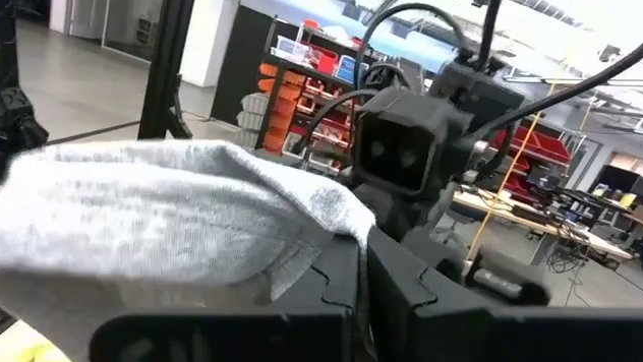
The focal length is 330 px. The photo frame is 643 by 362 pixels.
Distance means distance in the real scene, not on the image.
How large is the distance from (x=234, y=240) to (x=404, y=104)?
0.123 m

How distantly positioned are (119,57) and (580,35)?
673.8 cm

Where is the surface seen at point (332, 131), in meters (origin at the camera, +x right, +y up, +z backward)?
(0.077, 0.352, -2.349)

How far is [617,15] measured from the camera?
11.868ft

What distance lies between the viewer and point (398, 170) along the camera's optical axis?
0.190 m

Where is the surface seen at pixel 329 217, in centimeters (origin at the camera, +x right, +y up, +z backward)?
(0.2, -1.1, -10.3)

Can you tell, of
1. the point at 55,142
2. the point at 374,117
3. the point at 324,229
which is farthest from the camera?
the point at 55,142

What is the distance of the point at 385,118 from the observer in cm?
17.8

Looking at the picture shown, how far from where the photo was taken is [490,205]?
2.366 meters

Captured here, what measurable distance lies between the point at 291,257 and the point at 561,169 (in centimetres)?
558.6

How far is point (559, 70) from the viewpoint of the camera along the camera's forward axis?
418.0 cm

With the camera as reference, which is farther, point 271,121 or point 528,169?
point 528,169

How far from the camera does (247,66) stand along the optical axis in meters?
4.037

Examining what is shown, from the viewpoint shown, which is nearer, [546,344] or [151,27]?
[546,344]

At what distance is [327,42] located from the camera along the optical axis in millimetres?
3612

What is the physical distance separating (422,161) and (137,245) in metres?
0.140

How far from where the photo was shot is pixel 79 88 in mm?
3820

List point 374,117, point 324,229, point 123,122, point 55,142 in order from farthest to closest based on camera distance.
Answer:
point 123,122 → point 55,142 → point 374,117 → point 324,229

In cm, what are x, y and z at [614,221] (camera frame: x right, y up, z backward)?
(416.1, -57.1, -459.3)

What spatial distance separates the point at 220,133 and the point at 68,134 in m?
1.422

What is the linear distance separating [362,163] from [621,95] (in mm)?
6237

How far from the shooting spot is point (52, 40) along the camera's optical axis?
17.233 feet

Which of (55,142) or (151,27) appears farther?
(151,27)
